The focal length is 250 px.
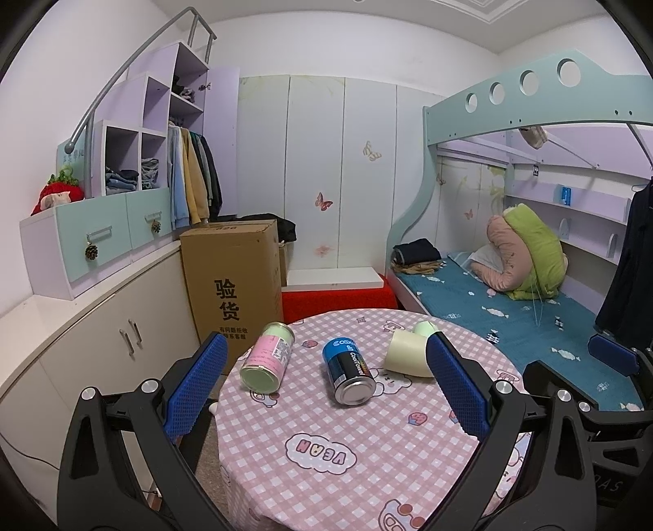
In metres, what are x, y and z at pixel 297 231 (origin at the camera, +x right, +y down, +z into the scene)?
(-0.211, -0.228, 1.804)

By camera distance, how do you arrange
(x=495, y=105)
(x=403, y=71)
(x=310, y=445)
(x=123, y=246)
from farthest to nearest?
(x=403, y=71) > (x=495, y=105) > (x=123, y=246) > (x=310, y=445)

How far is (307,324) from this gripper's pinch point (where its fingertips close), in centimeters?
47.9

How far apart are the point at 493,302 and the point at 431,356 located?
145.5 centimetres

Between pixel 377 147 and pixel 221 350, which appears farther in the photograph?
pixel 377 147

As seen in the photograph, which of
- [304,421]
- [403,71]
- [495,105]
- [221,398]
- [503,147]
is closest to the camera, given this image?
[304,421]

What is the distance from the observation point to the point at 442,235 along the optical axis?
1.896 metres

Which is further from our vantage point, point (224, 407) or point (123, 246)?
point (123, 246)

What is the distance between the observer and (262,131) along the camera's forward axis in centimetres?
155.3

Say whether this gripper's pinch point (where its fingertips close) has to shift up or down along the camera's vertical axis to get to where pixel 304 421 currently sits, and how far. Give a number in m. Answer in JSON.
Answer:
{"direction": "down", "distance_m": 0.203}

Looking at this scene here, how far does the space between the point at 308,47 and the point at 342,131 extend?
0.767 meters

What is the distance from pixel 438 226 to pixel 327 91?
1346 millimetres

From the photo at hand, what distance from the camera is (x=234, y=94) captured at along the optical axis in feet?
4.515

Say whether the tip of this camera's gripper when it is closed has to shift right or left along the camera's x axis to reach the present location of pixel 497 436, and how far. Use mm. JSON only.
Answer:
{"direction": "right", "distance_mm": 47}

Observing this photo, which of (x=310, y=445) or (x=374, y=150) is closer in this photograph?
(x=310, y=445)

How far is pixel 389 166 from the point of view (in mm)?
1713

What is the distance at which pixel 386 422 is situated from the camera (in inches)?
12.38

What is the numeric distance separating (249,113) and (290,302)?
1347 millimetres

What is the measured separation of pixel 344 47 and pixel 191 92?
3.847 feet

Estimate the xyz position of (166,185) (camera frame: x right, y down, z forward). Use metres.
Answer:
(-0.835, -0.404, 1.069)

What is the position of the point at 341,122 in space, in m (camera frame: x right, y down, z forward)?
(0.106, -0.996, 1.585)

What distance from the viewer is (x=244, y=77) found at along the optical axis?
4.581ft

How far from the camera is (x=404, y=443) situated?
10.66 inches

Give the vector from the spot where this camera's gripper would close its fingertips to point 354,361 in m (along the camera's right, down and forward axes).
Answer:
(0.043, 0.119, 0.237)

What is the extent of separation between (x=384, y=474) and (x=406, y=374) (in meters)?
0.210

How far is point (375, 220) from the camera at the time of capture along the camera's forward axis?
1.832 m

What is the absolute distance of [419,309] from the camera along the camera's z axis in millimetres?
1311
